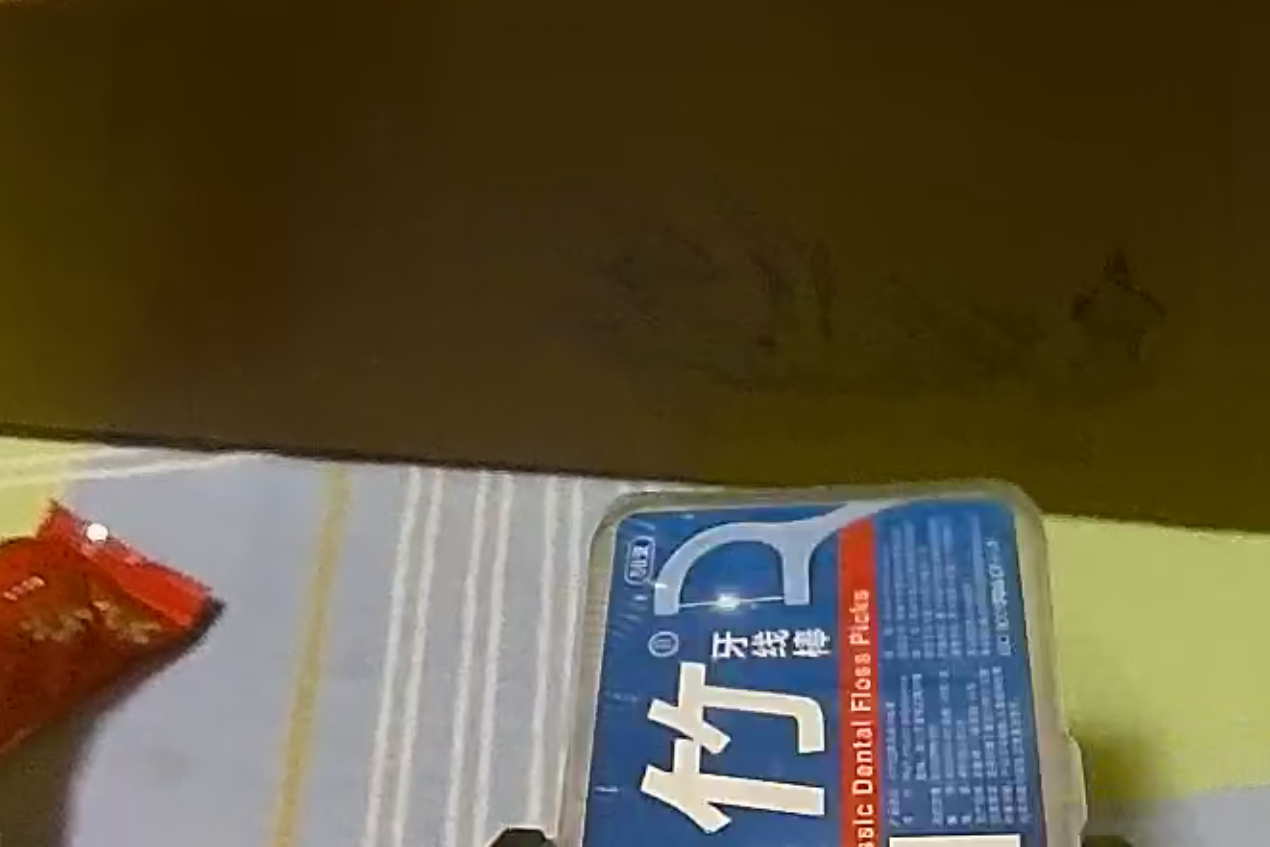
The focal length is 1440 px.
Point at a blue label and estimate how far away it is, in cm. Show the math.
Location: (817, 824)
Endpoints: (585, 812), (1043, 800)
Apparent size = sqrt((1043 - 585)**2 + (812 - 800)**2) = 458 px
Actual size ~ 4.3 cm
Distance from the camera = focal length * actual size / apparent size = 1440 * 4.3 / 458 = 13.5 cm
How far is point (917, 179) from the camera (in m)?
0.199
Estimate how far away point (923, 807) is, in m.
0.131
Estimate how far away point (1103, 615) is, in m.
0.245
